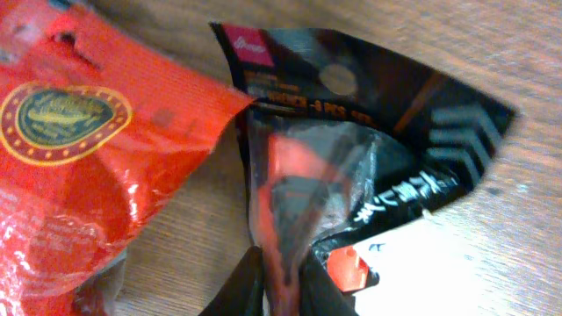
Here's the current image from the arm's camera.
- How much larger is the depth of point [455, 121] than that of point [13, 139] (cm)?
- 3.6 centimetres more distance.
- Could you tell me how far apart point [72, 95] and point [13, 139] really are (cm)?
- ~1.7 centimetres
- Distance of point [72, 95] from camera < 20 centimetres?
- Yes
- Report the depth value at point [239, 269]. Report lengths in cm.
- The camera is 7.6 centimetres from point [239, 269].
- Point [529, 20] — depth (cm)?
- I'd say 9.5 centimetres.
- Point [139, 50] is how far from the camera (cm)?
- About 9.1 centimetres from the camera.
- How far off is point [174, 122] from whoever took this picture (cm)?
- The camera is 7.7 centimetres from point [174, 122].
